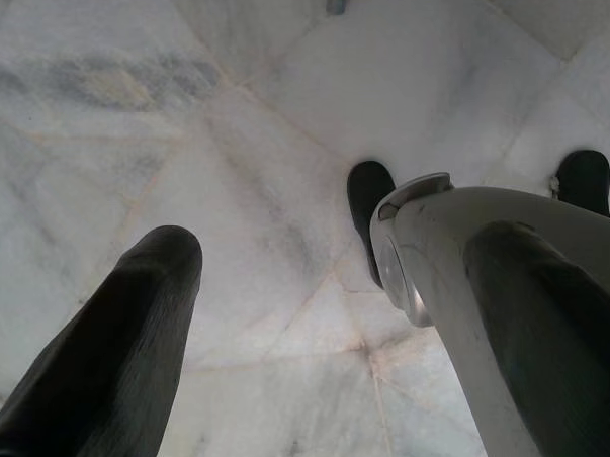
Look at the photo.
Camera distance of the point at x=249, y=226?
60.4cm

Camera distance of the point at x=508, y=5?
54.2cm

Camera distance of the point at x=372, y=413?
64.0cm

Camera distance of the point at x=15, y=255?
63.6cm

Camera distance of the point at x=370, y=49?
55.5cm

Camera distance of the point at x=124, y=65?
57.9cm

